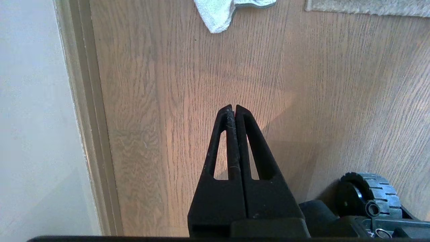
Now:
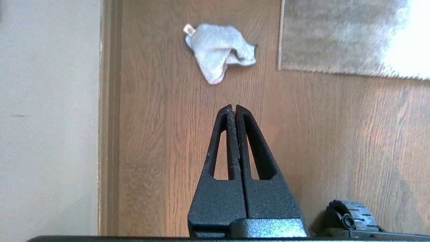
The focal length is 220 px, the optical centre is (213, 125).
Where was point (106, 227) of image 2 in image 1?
[103, 196]
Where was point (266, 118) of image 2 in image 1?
[283, 78]
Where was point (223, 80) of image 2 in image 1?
[230, 26]
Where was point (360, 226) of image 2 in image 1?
[382, 207]
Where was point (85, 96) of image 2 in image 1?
[41, 59]
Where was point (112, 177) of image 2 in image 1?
[101, 147]
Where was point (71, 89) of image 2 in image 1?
[10, 54]
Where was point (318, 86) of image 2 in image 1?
[358, 35]
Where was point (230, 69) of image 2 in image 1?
[240, 10]
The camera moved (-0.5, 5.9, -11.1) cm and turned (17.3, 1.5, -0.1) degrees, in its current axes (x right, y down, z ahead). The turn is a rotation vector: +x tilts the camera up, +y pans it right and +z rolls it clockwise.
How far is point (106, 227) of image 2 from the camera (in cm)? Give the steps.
Match in image 1: (103, 196)
Lens distortion: small
Without the rotation = (103, 196) rotated by (-17.3, -1.5, 0.1) degrees = (76, 282)
Parallax in y = 282 - 227 = 55 px
Pixels from centre = 282 - 125 = 157 px
Depth = (focal length × move down - pixels from centre × move ahead) / parallax = (220 × 5.9 - 157 × (-11.1)) / 55 = (1298 - (-1742.7)) / 55 = 3040.7 / 55 = 55.3 cm
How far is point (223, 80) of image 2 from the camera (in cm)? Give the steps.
Match in image 1: (230, 26)
Lens distortion: small
Without the rotation = (230, 26) rotated by (-17.3, -1.5, 0.1) degrees = (223, 98)
Parallax in y = 98 - 80 = 18 px
Pixels from centre = 98 - 125 = -27 px
Depth = (focal length × move down - pixels from centre × move ahead) / parallax = (220 × 5.9 - (-27) × (-11.1)) / 18 = (1298 - 299.7) / 18 = 998.3 / 18 = 55.5 cm
